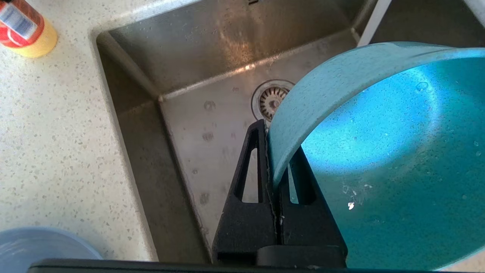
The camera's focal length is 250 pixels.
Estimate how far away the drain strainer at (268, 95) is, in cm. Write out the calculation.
True size ≈ 9.6 cm
Edges: (255, 117), (279, 79)
Size in pixels = √((279 − 255)² + (117 − 79)²) = 45 px
Distance from the camera = focal length × true size ÷ size in pixels = 250 × 9.6 ÷ 45 = 53.3 cm
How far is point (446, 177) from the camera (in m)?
0.137
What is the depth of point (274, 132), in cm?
10.6
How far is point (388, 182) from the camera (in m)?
0.153
